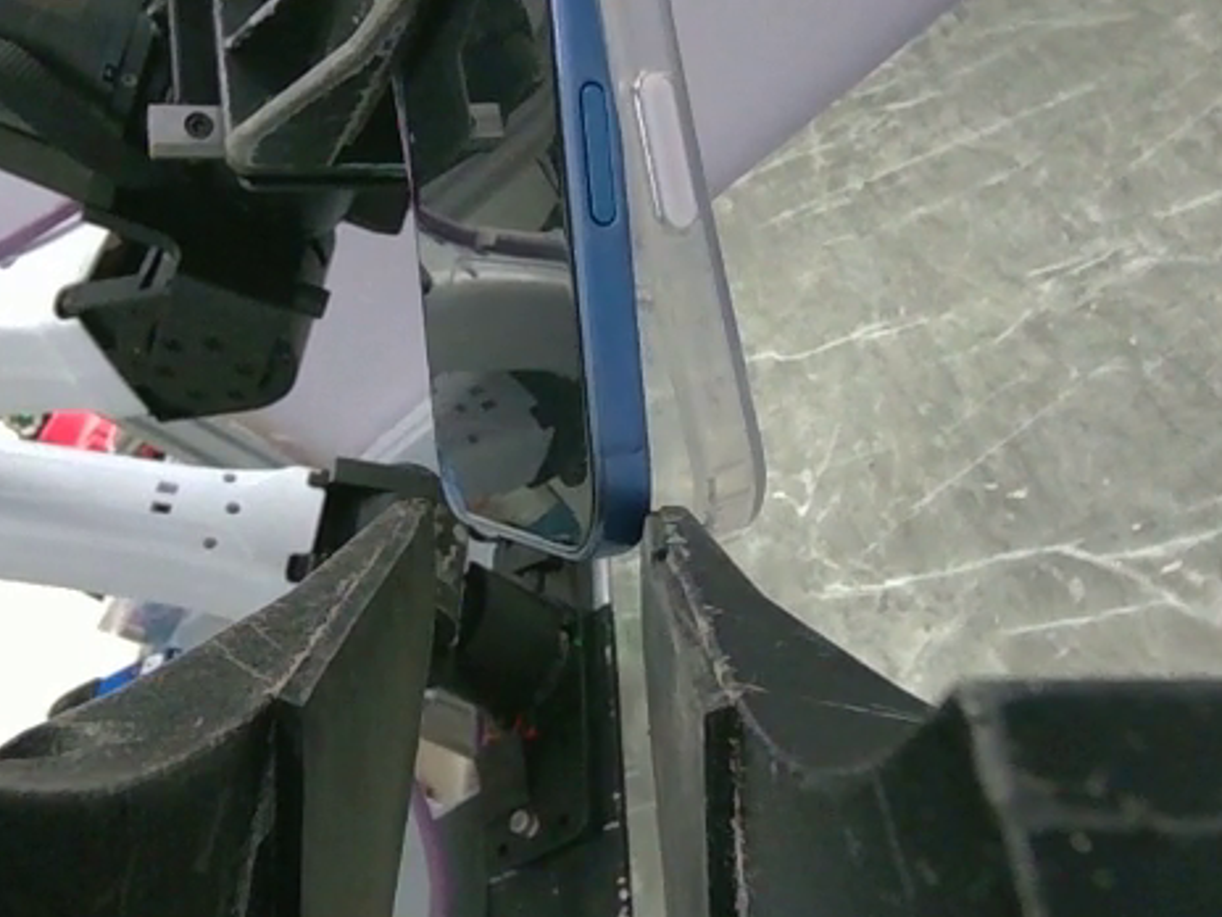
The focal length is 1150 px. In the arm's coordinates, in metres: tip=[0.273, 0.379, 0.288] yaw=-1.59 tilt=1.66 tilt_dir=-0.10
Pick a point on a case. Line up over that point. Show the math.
Case: at (707, 465)
Going straight down, the gripper lands: below the picture
Error right in the picture ~ 0.016 m
Error up in the picture ~ 0.012 m
Picture right, in the arm's axes = (cos(yaw), sin(yaw)) = (cos(-1.59), sin(-1.59)) = (-0.019, -1.000)
Picture up, in the arm's axes = (-sin(yaw), cos(yaw)) = (1.000, -0.019)
Move = error right * picture right + error up * picture up = 0.016 * (-0.019, -1.000) + 0.012 * (1.000, -0.019) = (0.012, -0.016) m
New position = tip + move = (0.273, 0.379) + (0.012, -0.016) = (0.285, 0.363) m
Distance to move = sqrt(0.012**2 + (-0.016)**2) = 0.02000 m
Lined up already (within 0.02 m)? 0.02000 >= 0.02, so no
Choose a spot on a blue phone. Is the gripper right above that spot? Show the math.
Blue phone: at (520, 175)
Going straight down, the gripper lands: below the picture
Error right in the picture ~ 0.015 m
Error up in the picture ~ 0.045 m
Picture right, in the arm's axes = (cos(yaw), sin(yaw)) = (cos(-1.59), sin(-1.59)) = (-0.019, -1.000)
Picture up, in the arm's axes = (-sin(yaw), cos(yaw)) = (1.000, -0.019)
Move = error right * picture right + error up * picture up = 0.015 * (-0.019, -1.000) + 0.045 * (1.000, -0.019) = (0.045, -0.016) m
New position = tip + move = (0.273, 0.379) + (0.045, -0.016) = (0.318, 0.363) m
Distance to move = sqrt(0.045**2 + (-0.016)**2) = 0.048 m
Lined up (within 0.02 m)? 0.048 >= 0.02, so no
